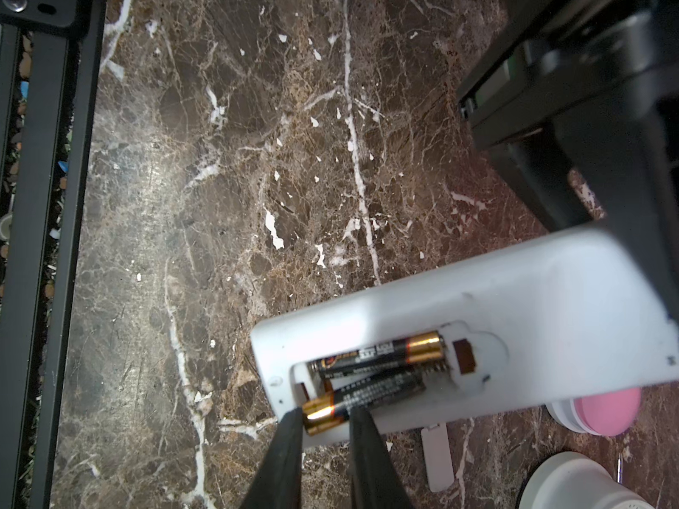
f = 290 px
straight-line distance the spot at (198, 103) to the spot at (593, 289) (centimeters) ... 26
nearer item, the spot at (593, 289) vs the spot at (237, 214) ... spot at (593, 289)
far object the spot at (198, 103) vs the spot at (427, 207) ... spot at (427, 207)
